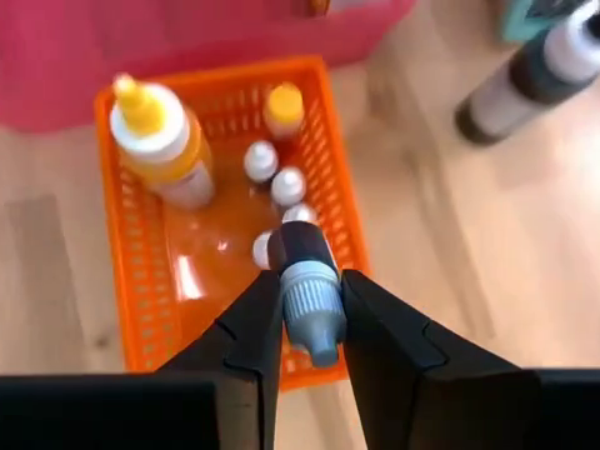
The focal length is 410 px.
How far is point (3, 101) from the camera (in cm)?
19.3
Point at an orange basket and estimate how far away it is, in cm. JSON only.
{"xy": [166, 316], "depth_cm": 21.4}
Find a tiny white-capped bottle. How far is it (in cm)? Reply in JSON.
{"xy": [289, 180], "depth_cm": 20.0}
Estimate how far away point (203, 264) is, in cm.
23.5
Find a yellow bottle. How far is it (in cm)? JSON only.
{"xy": [155, 129], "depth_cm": 14.4}
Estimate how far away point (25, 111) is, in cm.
21.0
